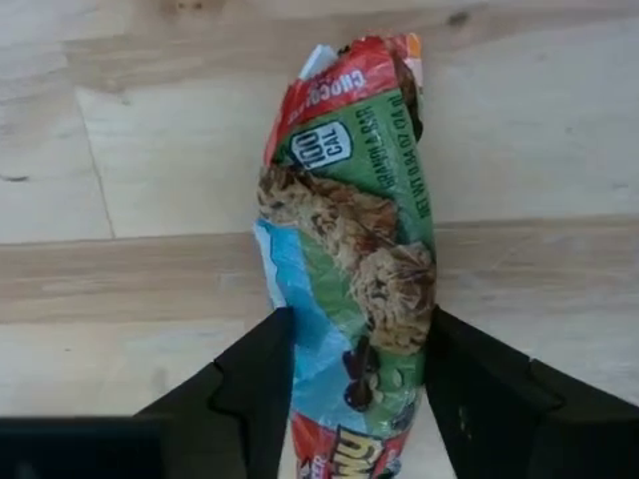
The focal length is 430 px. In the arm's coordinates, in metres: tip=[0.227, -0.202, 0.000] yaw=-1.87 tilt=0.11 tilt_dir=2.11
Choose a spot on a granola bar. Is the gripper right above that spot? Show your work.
Granola bar: pixel (349, 285)
Where the gripper would land: (352, 319)
Gap right in the picture ≈ -0.001 m
Gap up in the picture ≈ 0.017 m
Picture right, in the arm's axes = (cos(yaw), sin(yaw)) = (cos(-1.87), sin(-1.87)) = (-0.295, -0.956)
Picture up, in the arm's axes = (-sin(yaw), cos(yaw)) = (0.956, -0.295)
Move = gap right · picture right + gap up · picture up = -0.001 · (-0.295, -0.956) + 0.017 · (0.956, -0.295) = (0.017, -0.004) m
Goal = tip + move = (0.227, -0.202) + (0.017, -0.004) = (0.244, -0.206) m
Distance to move = √(0.017² + (-0.004)²) = 0.017 m
Lined up (within 0.02 m)? 0.017 < 0.02, so yes
